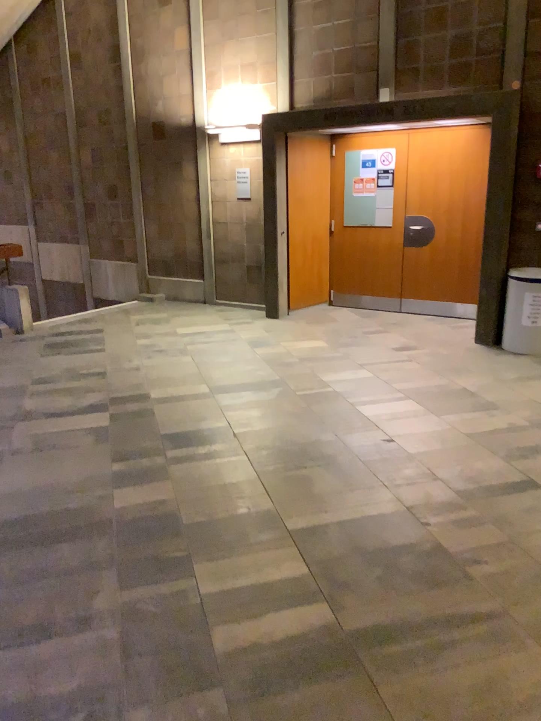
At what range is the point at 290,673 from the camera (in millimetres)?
1906

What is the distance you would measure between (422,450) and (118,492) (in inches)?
67.7

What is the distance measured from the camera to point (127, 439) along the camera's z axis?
12.1 feet

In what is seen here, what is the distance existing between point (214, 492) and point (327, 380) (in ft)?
6.26

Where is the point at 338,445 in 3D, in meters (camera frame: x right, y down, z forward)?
(0.41, 0.55, 3.56)

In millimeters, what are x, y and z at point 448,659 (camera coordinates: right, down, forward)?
(583, 1001, 1954)

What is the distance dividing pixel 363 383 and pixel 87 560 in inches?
107

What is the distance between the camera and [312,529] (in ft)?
8.84

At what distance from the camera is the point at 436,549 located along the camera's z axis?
2.54 metres

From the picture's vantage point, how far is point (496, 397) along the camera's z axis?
171 inches

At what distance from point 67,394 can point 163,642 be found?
2808mm

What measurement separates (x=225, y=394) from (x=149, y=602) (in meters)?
2.26

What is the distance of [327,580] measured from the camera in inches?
92.7

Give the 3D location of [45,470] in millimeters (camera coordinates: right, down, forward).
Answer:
(-1245, 654, 3324)

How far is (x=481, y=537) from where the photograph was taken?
2.60 meters

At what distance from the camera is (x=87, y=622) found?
2143mm

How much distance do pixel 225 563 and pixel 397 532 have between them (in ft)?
2.56

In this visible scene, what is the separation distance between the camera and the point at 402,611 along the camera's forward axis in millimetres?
2178
